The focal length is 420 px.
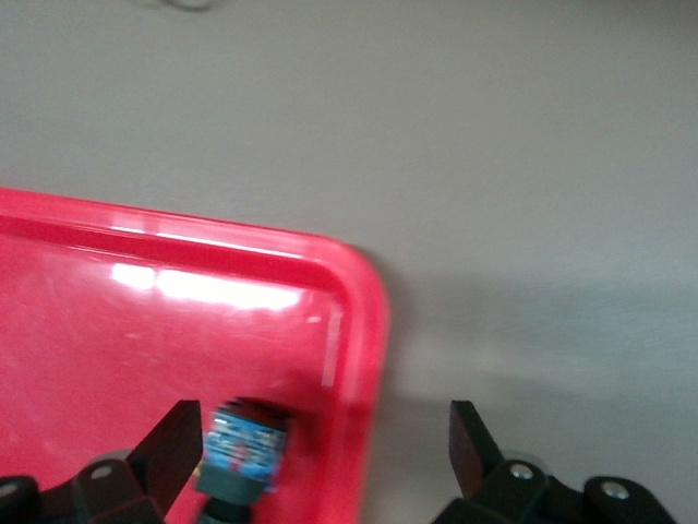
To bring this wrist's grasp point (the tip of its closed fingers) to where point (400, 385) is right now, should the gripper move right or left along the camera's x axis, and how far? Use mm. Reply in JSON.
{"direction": "right", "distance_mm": 35}

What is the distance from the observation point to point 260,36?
0.769 feet

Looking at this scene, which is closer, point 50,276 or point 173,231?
point 173,231

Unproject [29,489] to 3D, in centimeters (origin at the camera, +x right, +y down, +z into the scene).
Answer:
(-7.6, 5.3, 10.0)

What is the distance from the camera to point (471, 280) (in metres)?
0.216

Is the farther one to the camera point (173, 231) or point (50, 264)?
point (50, 264)

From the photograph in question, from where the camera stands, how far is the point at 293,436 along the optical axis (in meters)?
0.215

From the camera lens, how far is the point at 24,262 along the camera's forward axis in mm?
233

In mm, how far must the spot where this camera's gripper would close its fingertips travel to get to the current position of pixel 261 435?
42

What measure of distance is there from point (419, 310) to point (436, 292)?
1.3 centimetres

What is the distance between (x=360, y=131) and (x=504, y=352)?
137 millimetres

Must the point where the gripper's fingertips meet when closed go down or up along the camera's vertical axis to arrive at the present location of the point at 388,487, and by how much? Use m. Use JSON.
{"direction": "down", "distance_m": 0.049}

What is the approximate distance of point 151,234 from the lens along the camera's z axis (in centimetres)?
19.8

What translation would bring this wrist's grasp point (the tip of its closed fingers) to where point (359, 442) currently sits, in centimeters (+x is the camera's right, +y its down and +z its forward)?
(1.3, 1.4, 1.9)

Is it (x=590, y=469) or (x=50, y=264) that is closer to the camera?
(x=590, y=469)

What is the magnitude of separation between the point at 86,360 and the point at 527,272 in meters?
0.237

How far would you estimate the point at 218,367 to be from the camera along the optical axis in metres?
0.220

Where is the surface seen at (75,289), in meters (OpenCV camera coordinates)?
(-0.151, 0.013, 0.229)

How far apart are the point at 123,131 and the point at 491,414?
9.84 inches

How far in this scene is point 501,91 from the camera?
0.222 meters

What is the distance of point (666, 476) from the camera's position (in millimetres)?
203

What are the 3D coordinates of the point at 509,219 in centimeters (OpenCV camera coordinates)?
(8.1, -2.4, 21.7)

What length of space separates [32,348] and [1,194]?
0.272 ft

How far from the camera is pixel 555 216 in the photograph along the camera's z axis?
0.215 m
